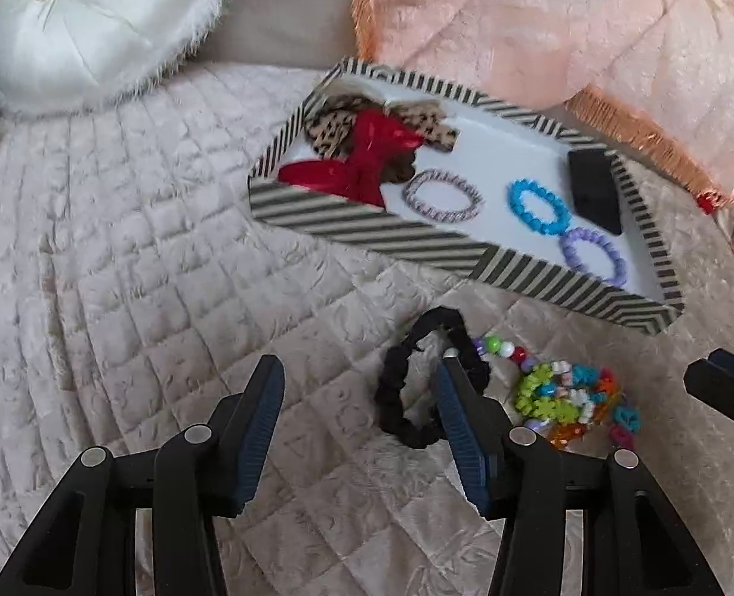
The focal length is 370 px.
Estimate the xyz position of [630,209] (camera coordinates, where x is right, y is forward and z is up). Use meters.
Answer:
(0.270, 0.298, 0.086)

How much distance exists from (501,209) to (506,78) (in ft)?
0.743

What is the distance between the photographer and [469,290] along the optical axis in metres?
0.227

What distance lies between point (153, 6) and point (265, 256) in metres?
0.305

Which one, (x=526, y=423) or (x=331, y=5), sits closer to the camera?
(x=526, y=423)

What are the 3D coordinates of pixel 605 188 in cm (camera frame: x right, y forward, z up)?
(22.6, 28.3, 10.0)

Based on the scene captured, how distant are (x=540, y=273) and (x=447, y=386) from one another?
0.138 m

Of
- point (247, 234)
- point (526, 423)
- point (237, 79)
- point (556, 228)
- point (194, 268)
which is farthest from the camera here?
point (237, 79)

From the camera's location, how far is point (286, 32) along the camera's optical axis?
391mm

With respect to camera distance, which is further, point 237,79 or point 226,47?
point 226,47

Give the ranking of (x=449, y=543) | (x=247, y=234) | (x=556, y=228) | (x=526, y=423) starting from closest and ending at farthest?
(x=449, y=543) → (x=526, y=423) → (x=247, y=234) → (x=556, y=228)

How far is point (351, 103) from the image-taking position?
27.0cm

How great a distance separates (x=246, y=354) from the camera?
0.587 ft

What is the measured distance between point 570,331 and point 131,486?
0.251 m

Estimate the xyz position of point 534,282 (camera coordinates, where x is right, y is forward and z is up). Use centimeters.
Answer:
(10.7, 21.8, 0.9)

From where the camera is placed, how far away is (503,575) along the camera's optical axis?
0.146ft

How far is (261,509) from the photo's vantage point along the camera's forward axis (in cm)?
13.5

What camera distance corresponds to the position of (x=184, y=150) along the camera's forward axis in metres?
0.265

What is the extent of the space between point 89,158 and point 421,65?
1.257 ft

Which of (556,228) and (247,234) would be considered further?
(556,228)

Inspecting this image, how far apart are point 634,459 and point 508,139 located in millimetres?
360

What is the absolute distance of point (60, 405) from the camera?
0.445ft

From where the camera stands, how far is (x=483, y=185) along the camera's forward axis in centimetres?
28.8
